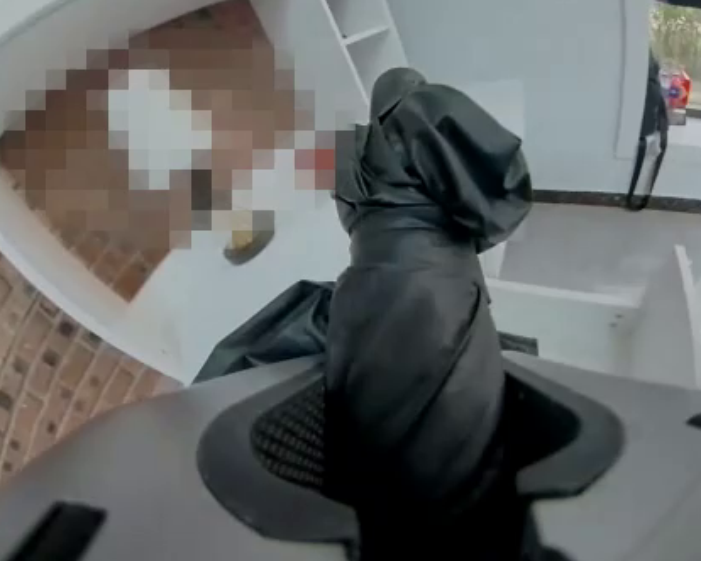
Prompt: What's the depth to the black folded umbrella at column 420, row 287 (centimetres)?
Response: Somewhere near 7.9 centimetres.

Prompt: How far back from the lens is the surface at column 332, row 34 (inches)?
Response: Maybe 17.4 inches.

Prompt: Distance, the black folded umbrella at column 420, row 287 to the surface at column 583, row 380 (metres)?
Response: It's about 0.064 metres.

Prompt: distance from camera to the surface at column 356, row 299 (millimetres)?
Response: About 89 millimetres.

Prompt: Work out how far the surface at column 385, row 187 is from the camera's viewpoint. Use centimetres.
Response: Looks like 8.6 centimetres.

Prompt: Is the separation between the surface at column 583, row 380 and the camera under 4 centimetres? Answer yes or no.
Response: No.

